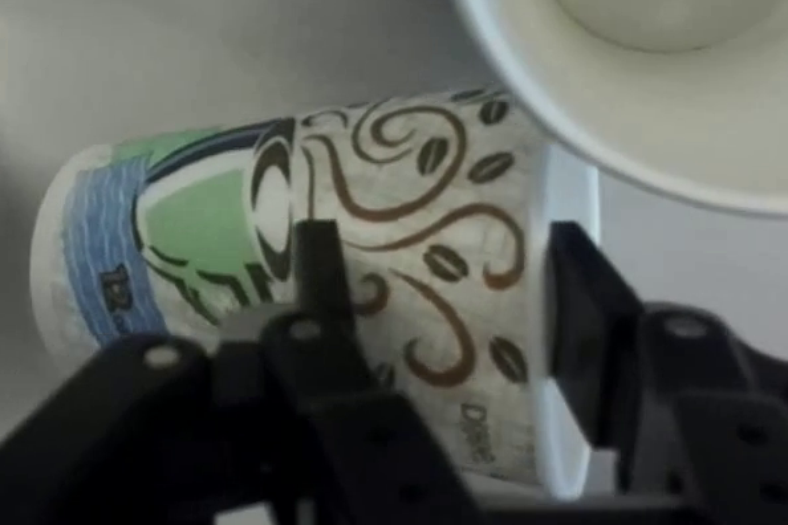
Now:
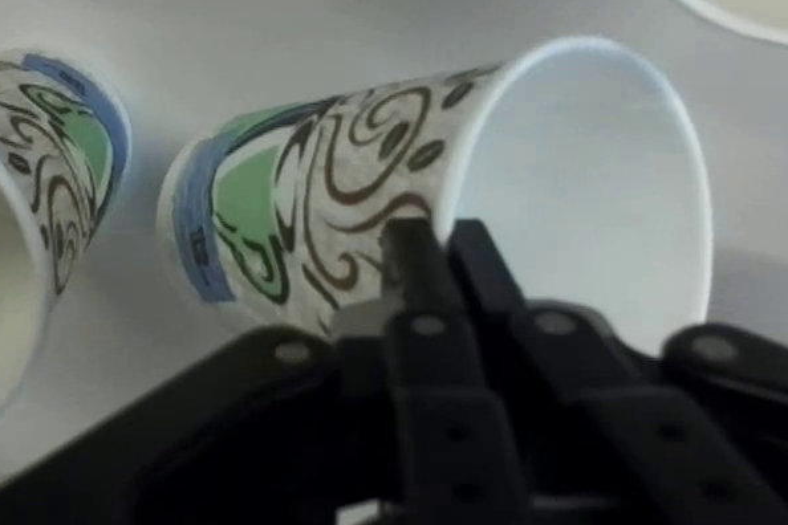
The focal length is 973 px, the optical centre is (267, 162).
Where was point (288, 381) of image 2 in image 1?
on the gripper
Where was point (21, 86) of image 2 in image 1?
out of view
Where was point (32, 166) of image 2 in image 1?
out of view
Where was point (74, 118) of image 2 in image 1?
out of view
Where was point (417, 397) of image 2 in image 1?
on the gripper
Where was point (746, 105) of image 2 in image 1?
[681, 269]
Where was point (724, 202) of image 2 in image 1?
hidden
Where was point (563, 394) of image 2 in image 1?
on the gripper
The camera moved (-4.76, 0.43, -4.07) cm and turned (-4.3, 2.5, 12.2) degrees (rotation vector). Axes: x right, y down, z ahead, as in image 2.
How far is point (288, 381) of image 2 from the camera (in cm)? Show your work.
Same point in image 1: it moves with the camera, so can't triangulate
Estimated depth ≈ 11.4 cm
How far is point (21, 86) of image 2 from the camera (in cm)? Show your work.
Same point in image 1: out of view, so can't triangulate
Estimated depth ≈ 25.4 cm
